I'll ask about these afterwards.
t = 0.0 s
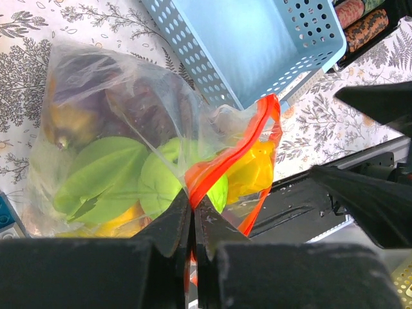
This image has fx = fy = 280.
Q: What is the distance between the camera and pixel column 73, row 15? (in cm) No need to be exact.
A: about 32 centimeters
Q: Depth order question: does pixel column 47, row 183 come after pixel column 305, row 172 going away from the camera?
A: no
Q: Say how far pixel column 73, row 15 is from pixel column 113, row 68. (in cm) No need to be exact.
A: about 8 centimeters
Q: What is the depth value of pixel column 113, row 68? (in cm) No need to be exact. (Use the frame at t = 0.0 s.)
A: about 31 centimeters
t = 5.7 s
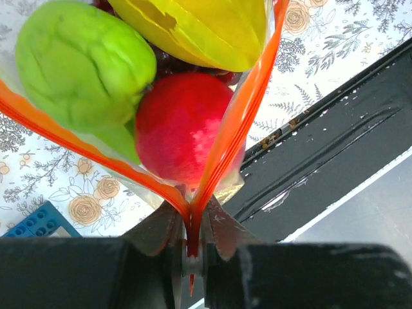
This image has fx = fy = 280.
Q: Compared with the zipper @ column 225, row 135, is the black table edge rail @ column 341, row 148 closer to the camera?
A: no
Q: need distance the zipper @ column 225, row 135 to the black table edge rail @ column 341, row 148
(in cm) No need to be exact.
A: about 32 centimeters
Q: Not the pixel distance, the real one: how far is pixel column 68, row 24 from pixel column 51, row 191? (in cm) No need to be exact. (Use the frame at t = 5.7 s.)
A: about 27 centimeters
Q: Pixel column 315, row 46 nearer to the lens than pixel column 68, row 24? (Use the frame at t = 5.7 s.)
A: no
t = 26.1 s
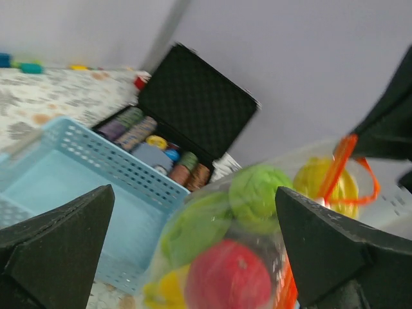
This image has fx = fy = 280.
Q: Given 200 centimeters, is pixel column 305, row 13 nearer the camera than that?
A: yes
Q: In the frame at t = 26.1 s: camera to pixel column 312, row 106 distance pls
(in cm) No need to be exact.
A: about 83 centimeters
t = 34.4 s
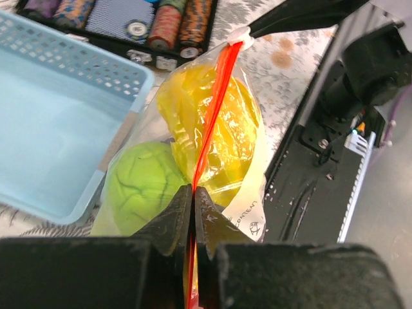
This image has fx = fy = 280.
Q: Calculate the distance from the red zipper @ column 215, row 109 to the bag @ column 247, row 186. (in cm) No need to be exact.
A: about 5 centimeters
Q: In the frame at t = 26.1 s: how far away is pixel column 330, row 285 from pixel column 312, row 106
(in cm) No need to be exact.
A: about 81 centimeters
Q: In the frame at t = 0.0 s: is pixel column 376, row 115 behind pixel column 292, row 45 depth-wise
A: no
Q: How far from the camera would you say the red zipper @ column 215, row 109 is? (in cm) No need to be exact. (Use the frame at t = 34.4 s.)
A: about 15 centimeters
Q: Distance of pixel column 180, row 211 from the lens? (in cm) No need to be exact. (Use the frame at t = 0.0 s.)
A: about 10 centimeters
